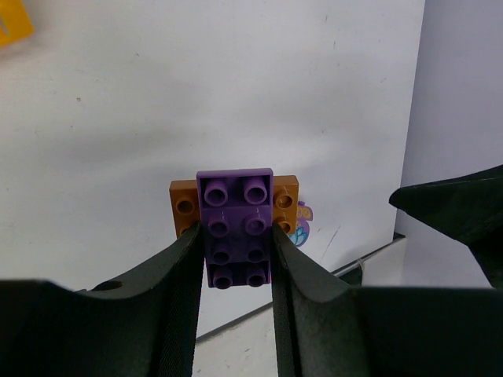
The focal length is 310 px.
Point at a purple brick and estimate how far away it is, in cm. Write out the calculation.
Location: (234, 196)
Endpoints: (204, 230), (270, 227)
Span in the image = √((270 − 204)² + (230 − 227)²) = 66 px
Real span ≈ 3.0 cm
Depth = focal length × real span ÷ span in the image = 310 × 3.0 ÷ 66 = 14.1 cm
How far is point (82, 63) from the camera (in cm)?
24.4
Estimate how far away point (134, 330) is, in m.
0.056
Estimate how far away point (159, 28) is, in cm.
27.7
